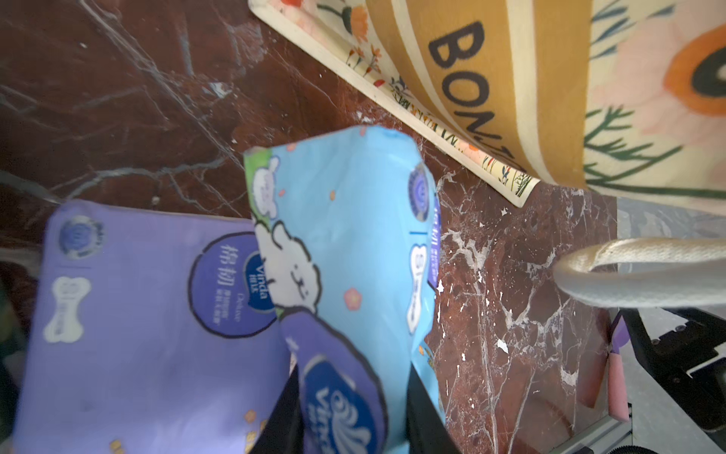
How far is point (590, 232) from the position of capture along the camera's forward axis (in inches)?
18.26

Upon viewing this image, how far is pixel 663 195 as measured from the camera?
0.11 metres

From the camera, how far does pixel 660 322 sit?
21.7 cm

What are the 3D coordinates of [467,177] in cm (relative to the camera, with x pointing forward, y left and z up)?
(29.7, -12.4, 5.3)

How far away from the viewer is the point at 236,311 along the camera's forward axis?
0.12 metres

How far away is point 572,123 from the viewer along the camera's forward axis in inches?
4.35

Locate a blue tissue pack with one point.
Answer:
[345,235]

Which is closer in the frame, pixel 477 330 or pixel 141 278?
pixel 141 278

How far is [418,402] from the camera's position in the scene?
0.07 metres

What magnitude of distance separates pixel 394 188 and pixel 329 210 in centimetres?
1.7

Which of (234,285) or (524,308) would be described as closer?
(234,285)

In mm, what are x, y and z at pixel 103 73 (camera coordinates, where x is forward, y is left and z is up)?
(142, 145, 79)

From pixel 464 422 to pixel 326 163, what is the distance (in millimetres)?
328

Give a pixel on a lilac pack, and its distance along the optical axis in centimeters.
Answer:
(149, 322), 10.1 centimeters

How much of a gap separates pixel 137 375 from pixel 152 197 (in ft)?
0.31

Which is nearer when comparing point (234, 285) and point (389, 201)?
point (389, 201)

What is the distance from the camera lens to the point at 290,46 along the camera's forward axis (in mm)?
196

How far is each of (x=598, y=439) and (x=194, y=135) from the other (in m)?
0.71

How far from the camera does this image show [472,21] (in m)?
0.11
